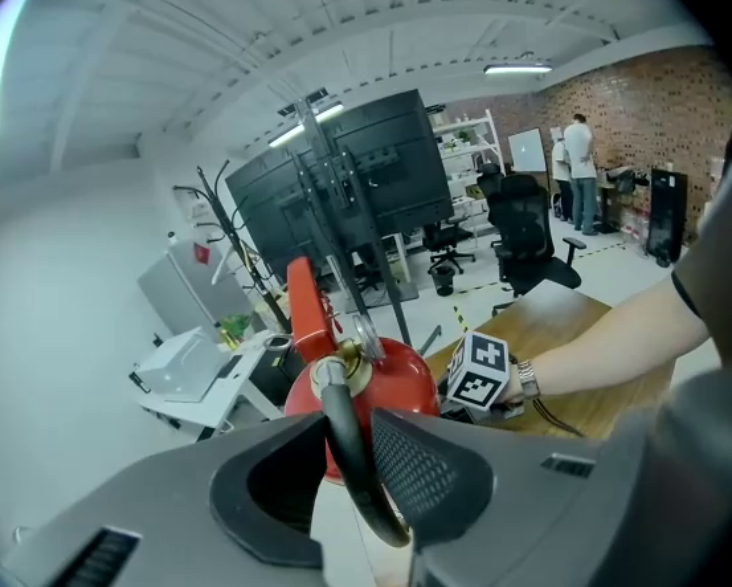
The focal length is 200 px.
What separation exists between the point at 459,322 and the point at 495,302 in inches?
16.95

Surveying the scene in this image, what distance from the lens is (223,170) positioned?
767 mm

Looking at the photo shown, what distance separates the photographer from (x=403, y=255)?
8.238 ft

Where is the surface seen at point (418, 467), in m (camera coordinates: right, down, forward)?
(0.021, 0.064, 0.059)

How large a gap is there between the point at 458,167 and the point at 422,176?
2.886 metres

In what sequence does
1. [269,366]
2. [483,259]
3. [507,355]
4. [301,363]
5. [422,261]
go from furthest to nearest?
1. [422,261]
2. [483,259]
3. [301,363]
4. [269,366]
5. [507,355]

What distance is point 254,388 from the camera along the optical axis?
3.016ft

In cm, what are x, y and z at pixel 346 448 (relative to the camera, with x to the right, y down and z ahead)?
(-0.9, 8.1, 8.8)

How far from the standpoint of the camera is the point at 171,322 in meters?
1.165

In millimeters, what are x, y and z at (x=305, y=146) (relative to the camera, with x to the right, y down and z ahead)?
(-300, -771, 886)

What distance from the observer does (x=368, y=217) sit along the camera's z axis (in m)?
0.928

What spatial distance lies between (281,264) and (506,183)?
5.751 feet

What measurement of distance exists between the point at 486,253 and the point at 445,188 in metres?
2.045

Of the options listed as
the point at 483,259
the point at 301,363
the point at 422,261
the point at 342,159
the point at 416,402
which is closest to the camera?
the point at 416,402

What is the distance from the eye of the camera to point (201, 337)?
2.637 feet

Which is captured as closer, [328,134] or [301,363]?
[328,134]

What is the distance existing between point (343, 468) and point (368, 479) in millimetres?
15

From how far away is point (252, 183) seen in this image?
97.5 cm

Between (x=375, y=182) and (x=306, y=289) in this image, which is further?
(x=375, y=182)

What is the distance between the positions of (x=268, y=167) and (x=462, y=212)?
2.752m

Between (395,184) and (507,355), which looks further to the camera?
(395,184)

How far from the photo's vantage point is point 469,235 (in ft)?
7.564

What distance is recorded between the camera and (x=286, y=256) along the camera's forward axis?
1.159 metres
